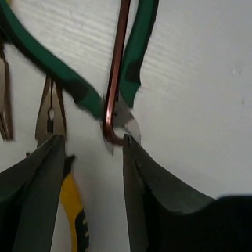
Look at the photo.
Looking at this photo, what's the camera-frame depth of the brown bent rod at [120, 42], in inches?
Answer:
Looks like 8.3 in.
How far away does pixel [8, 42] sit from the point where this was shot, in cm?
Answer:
21.1 cm or so.
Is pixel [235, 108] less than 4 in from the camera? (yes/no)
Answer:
no
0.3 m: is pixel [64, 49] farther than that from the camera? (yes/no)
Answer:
no
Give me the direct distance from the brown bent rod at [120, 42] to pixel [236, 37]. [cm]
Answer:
Just about 8.8 cm.
